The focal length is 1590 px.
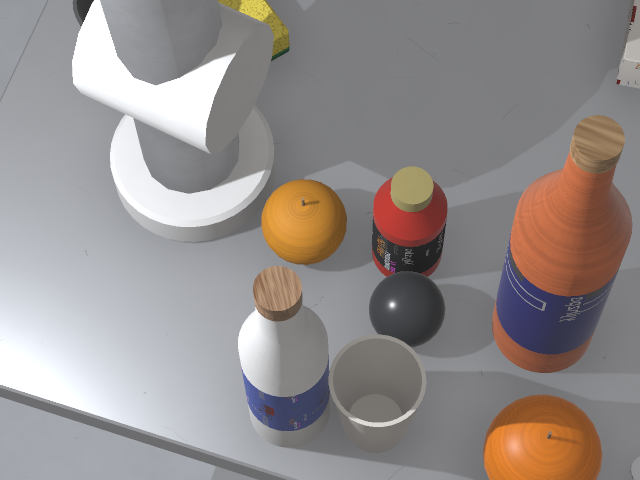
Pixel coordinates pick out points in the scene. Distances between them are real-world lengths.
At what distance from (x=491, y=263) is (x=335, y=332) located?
133mm

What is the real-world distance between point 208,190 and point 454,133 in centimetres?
20.7

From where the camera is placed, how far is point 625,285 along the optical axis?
1.217m

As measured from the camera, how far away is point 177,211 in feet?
3.971

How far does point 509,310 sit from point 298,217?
0.173 meters

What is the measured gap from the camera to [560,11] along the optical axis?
51.96 inches

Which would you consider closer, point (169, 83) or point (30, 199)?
point (169, 83)

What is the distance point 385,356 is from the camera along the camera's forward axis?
1.125m

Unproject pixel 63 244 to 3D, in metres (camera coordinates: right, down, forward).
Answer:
(-0.200, 0.004, 1.239)

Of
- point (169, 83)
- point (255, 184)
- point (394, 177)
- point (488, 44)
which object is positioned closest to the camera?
point (169, 83)

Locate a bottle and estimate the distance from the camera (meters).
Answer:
(284, 362), 1.025 meters

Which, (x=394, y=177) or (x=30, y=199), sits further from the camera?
(x=30, y=199)

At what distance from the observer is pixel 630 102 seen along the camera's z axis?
4.209 ft

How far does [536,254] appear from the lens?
3.352 feet

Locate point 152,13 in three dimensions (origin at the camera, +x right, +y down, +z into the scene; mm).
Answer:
(-103, -139, 980)

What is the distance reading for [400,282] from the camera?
1.162m

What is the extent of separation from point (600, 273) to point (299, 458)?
0.908 ft

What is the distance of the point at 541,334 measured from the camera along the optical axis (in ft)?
3.675
